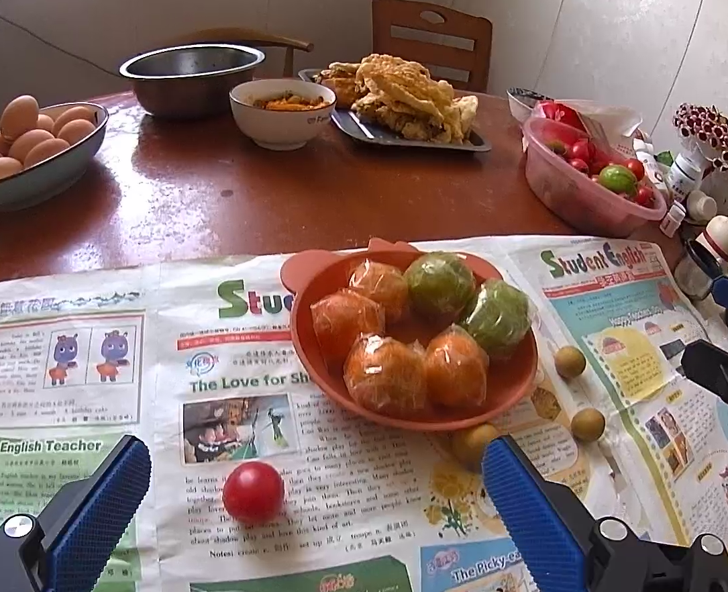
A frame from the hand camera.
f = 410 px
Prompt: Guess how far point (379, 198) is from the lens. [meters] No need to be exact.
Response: 0.39 meters

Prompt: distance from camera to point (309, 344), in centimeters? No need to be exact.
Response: 22 centimeters

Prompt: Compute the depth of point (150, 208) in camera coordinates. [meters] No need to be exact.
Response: 0.32 meters

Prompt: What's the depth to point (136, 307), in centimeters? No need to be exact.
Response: 24 centimeters

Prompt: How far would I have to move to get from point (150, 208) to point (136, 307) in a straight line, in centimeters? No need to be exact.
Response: 12 centimeters

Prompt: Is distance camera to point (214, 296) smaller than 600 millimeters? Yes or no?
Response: Yes

